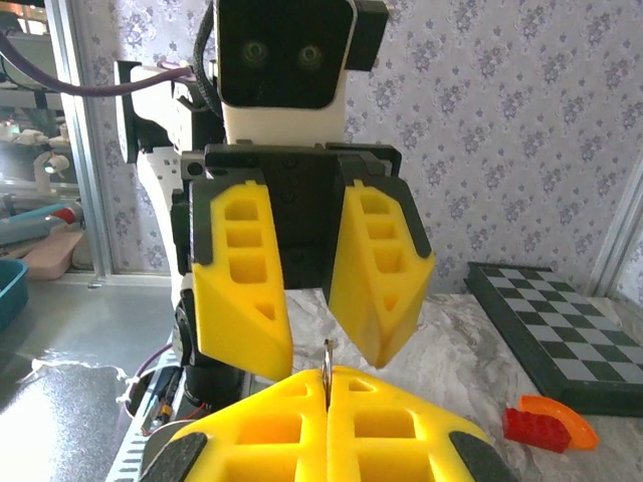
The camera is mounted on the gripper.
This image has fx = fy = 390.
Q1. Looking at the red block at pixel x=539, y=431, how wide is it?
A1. 0.037 metres.

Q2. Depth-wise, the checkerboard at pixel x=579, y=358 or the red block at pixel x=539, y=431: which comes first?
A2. The red block.

